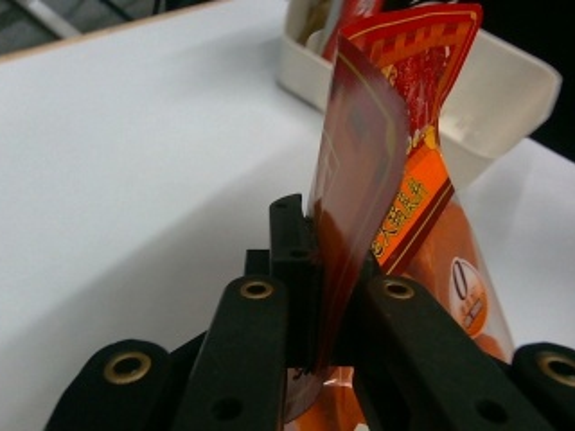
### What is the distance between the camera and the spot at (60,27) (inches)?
roughly 54.8 in

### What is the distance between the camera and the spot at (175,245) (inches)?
roughly 9.5 in

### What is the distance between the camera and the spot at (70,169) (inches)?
roughly 10.1 in

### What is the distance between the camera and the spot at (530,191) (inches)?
roughly 15.9 in

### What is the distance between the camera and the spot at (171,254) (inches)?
roughly 9.4 in

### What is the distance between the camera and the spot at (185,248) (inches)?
roughly 9.6 in

